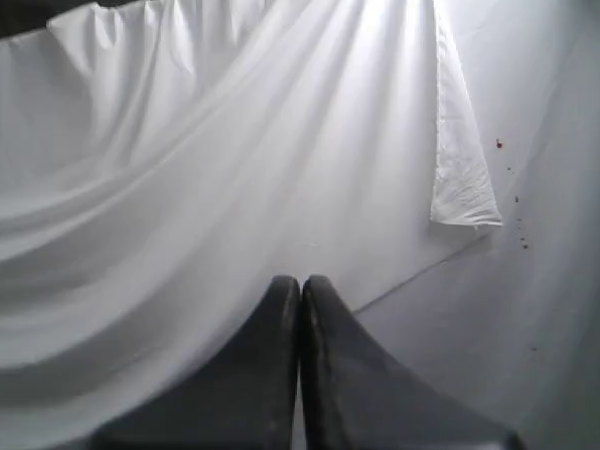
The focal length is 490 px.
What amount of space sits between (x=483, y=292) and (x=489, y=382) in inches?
9.06

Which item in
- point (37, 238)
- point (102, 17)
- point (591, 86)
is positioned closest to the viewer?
point (591, 86)

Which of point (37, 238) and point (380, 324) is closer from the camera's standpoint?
point (380, 324)

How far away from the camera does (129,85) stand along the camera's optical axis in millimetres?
1281

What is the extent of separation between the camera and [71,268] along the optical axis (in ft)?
4.555

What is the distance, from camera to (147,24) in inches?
47.95

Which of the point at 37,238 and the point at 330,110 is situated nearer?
the point at 330,110

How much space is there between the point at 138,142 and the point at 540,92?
37.76 inches

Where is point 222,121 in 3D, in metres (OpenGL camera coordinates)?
(-0.190, 0.256, -1.211)

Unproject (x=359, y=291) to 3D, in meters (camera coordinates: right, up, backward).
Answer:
(0.150, -0.166, -1.258)

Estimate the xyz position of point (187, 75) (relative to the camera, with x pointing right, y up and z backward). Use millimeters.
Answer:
(-281, 375, -1224)

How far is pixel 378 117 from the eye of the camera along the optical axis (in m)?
1.141

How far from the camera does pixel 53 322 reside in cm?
143.4

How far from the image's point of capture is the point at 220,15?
3.887 feet

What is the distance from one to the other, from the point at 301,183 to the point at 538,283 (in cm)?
59.6

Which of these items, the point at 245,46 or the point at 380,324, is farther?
the point at 380,324

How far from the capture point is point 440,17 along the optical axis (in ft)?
3.479

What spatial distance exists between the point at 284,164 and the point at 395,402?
1155 mm

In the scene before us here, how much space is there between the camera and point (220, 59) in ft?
3.924

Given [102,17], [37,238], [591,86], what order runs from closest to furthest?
[591,86]
[102,17]
[37,238]

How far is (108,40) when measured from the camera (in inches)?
49.35

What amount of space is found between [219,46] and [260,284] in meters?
0.606

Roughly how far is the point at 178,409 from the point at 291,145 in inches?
45.31
